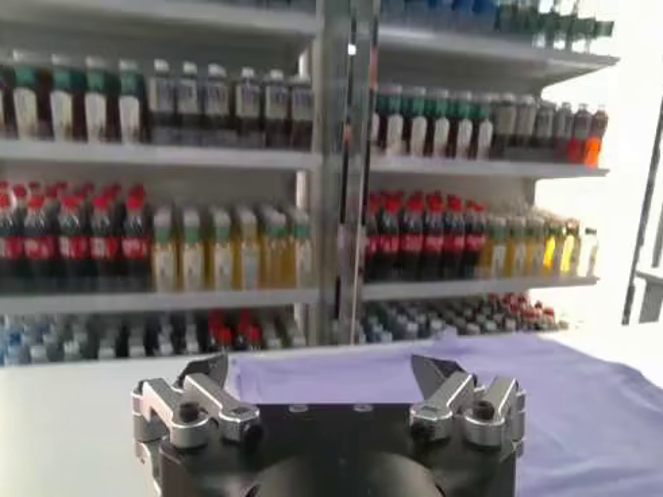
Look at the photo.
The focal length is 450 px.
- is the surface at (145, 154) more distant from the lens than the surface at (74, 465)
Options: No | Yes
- Yes
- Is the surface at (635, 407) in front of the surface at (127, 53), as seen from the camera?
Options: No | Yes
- Yes
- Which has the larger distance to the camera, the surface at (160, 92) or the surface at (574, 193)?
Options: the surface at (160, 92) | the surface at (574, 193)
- the surface at (574, 193)
